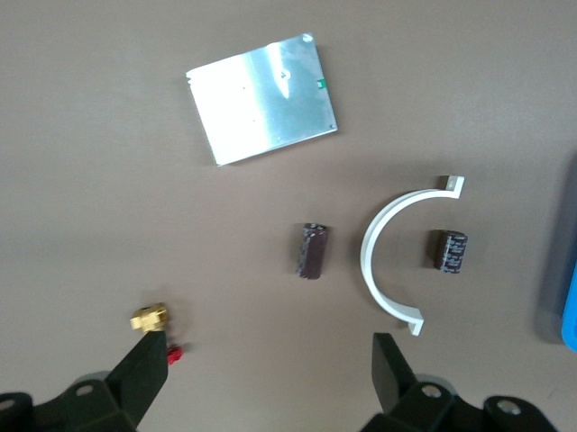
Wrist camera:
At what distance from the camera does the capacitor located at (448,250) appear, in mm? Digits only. 403
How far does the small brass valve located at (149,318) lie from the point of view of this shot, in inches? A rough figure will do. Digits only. 17
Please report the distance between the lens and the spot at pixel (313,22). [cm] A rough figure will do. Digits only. 37
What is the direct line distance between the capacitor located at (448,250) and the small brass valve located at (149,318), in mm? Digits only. 367
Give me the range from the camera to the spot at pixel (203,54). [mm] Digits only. 379
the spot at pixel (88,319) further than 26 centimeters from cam Yes
